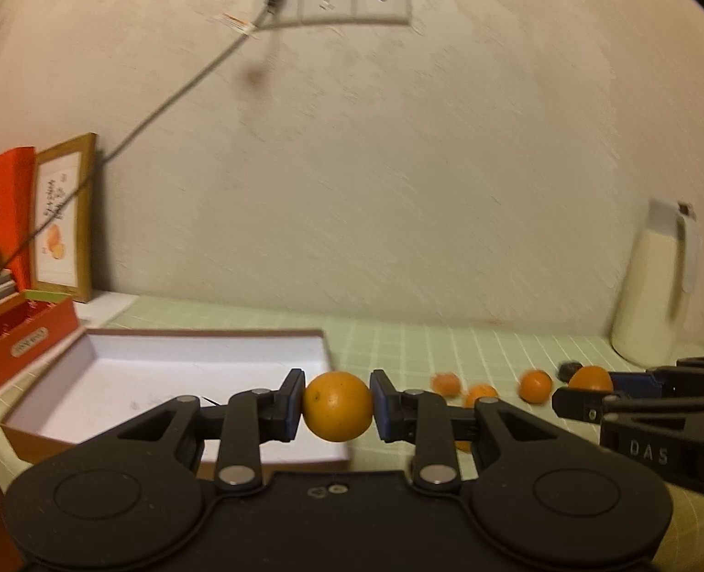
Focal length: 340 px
**What's the depth of the point at (210, 294) in this frame? A rough figure will do.**
Roughly 0.60 metres.

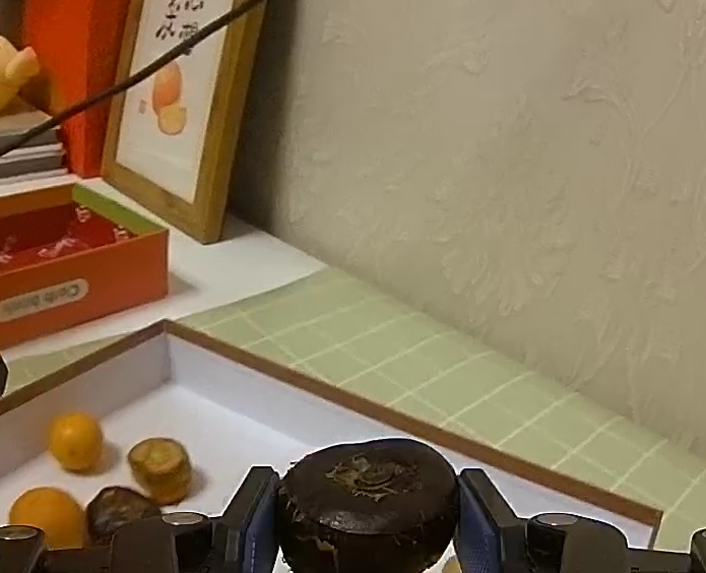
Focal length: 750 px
**What's the depth of the point at (189, 424) in this frame? A rough figure will do.**
Roughly 0.46 metres.

